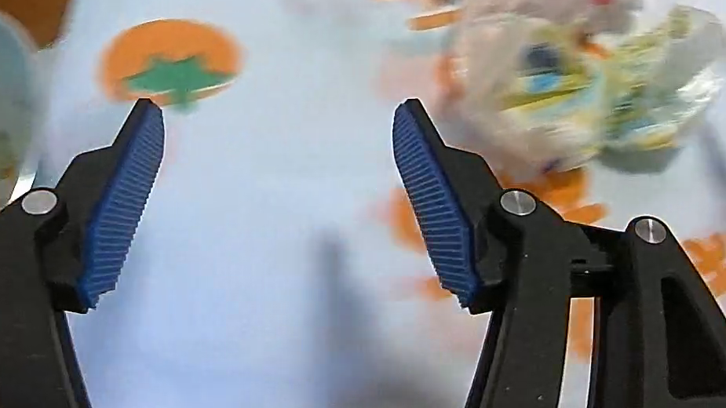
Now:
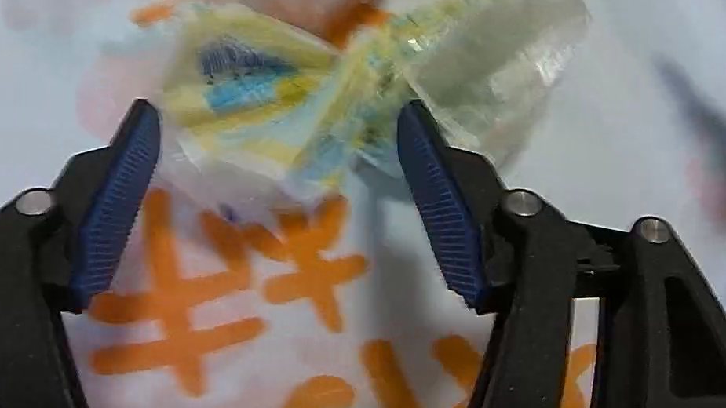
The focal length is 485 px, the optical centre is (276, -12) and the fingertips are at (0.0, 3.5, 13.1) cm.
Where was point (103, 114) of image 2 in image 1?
[401, 95]
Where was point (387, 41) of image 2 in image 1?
[620, 60]
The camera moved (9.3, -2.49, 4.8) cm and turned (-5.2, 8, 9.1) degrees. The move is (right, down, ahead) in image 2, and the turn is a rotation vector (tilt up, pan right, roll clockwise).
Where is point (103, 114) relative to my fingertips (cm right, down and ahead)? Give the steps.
In image 1: (401, 95)
Lens distortion: too large to triangulate
Depth by eye ≈ 16.2 cm
Right of the camera ≈ -6.2 cm
Down from the camera ≈ 4.5 cm
Offset = (right, down, depth) - fingertips = (-6.2, 4.5, 16.2) - (0.0, 3.5, 13.1) = (-6.2, 1.0, 3.1) cm
Between the fingers? no
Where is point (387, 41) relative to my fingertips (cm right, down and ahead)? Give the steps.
In image 1: (620, 60)
Lens distortion: too large to triangulate
Depth by eye ≈ 13.7 cm
Right of the camera = (x - centre x) * depth / focal length = (387 - 276) * 13.7 / 485 = 3.1 cm
Down from the camera = (y - centre y) * depth / focal length = (41 - (-12)) * 13.7 / 485 = 1.5 cm
Offset = (right, down, depth) - fingertips = (3.1, 1.5, 13.7) - (0.0, 3.5, 13.1) = (3.1, -2.0, 0.6) cm
Between the fingers? maybe
